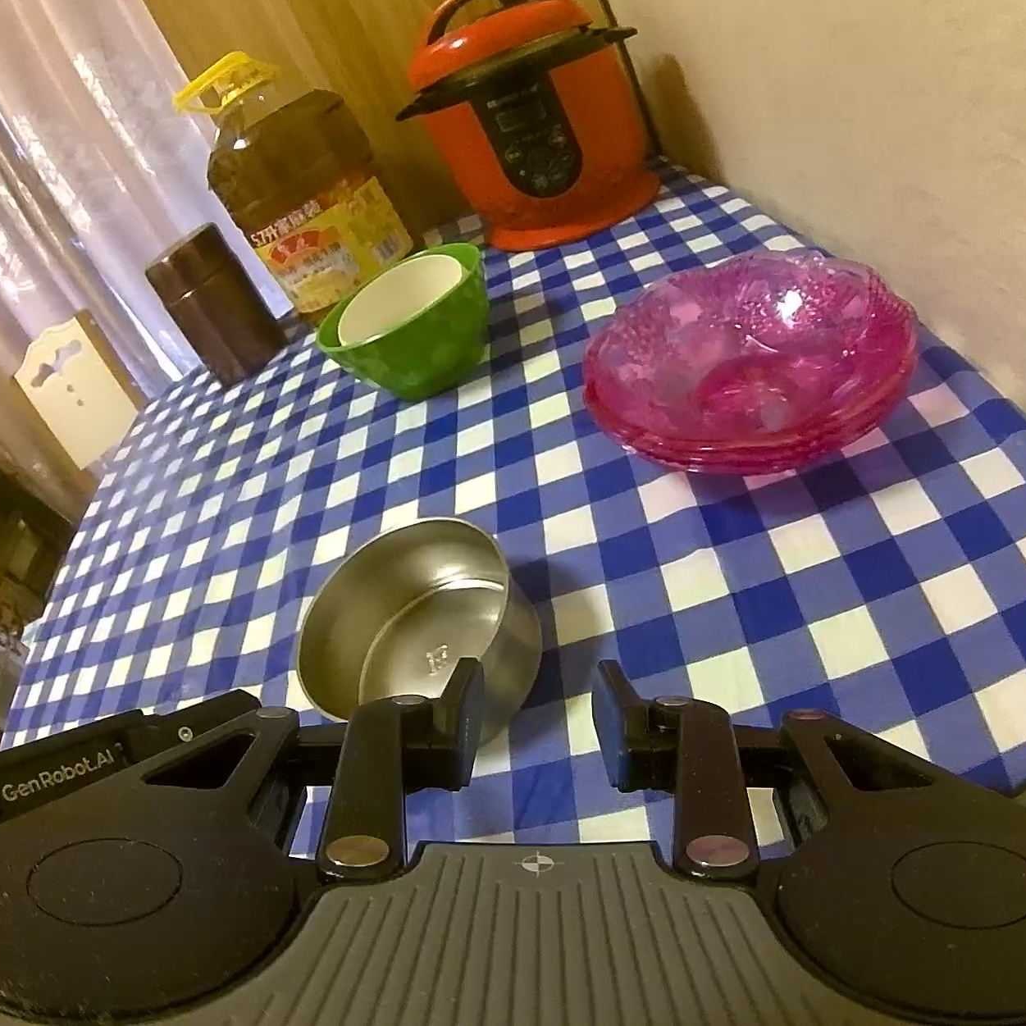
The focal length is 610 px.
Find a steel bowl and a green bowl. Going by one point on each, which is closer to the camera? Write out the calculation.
Steel bowl: at (426, 595), depth ~ 32.4 cm
Green bowl: at (430, 353), depth ~ 43.7 cm
Compare the depths: 32.4 < 43.7
Closer to the camera: steel bowl
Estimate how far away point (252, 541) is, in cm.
44.9
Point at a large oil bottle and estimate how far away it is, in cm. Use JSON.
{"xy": [294, 176], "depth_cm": 51.2}
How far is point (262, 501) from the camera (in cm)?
48.3
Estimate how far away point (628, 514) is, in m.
0.321
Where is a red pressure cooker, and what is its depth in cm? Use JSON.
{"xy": [526, 102], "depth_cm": 45.8}
